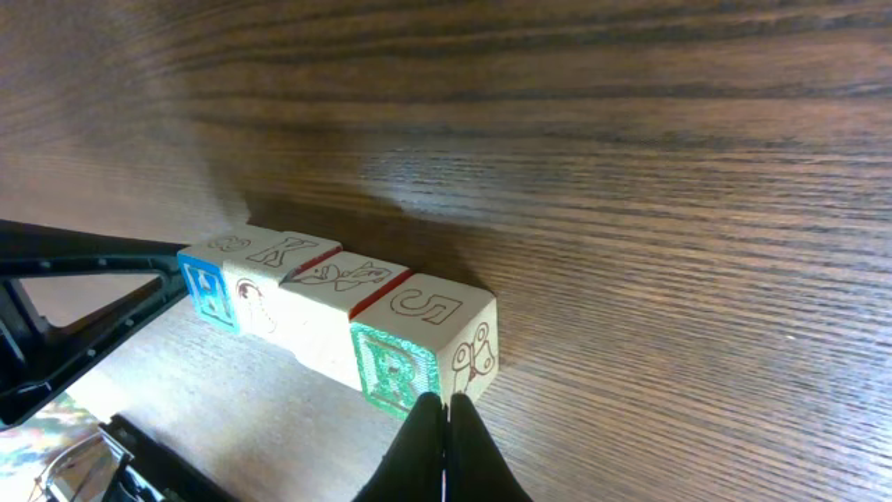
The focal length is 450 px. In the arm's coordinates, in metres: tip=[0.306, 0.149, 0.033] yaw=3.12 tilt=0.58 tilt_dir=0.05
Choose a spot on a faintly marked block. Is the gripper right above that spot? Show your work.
Faintly marked block: pixel (425, 333)
Going straight down, the gripper lands at: (527, 315)
Gap right in the image ≈ -0.016 m
Gap up in the image ≈ 0.004 m
Image right, in the arm's axes = (cos(yaw), sin(yaw)) = (cos(3.12), sin(3.12)) = (-1.000, 0.022)
Image up, in the arm's axes = (-sin(yaw), cos(yaw)) = (-0.022, -1.000)
Move = gap right × image right + gap up × image up = -0.016 × (-1.000, 0.022) + 0.004 × (-0.022, -1.000) = (0.016, -0.004) m
New position = tip + move = (0.306, 0.149) + (0.016, -0.004) = (0.322, 0.145) m
Distance to move = √(0.016² + (-0.004)²) = 0.016 m
Lined up (within 0.02 m)? 0.016 < 0.02, so yes
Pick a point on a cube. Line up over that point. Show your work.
Cube: pixel (202, 257)
Going straight down, the gripper lands at: (527, 315)
Gap right in the image ≈ -0.112 m
Gap up in the image ≈ -0.001 m
Image right, in the arm's axes = (cos(yaw), sin(yaw)) = (cos(3.12), sin(3.12)) = (-1.000, 0.022)
Image up, in the arm's axes = (-sin(yaw), cos(yaw)) = (-0.022, -1.000)
Move = gap right × image right + gap up × image up = -0.112 × (-1.000, 0.022) + (-0.001) × (-0.022, -1.000) = (0.112, -0.001) m
New position = tip + move = (0.306, 0.149) + (0.112, -0.001) = (0.418, 0.148) m
Distance to move = √(0.112² + (-0.001)²) = 0.112 m
Lined up to begin with (within 0.02 m)? 0.112 ≥ 0.02, so no
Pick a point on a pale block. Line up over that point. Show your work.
Pale block: pixel (289, 253)
Going straight down, the gripper lands at: (527, 315)
Gap right in the image ≈ -0.081 m
Gap up in the image ≈ 0.003 m
Image right, in the arm's axes = (cos(yaw), sin(yaw)) = (cos(3.12), sin(3.12)) = (-1.000, 0.022)
Image up, in the arm's axes = (-sin(yaw), cos(yaw)) = (-0.022, -1.000)
Move = gap right × image right + gap up × image up = -0.081 × (-1.000, 0.022) + 0.003 × (-0.022, -1.000) = (0.081, -0.005) m
New position = tip + move = (0.306, 0.149) + (0.081, -0.005) = (0.387, 0.144) m
Distance to move = √(0.081² + (-0.005)²) = 0.081 m
Lined up to begin with (within 0.02 m)? 0.081 ≥ 0.02, so no
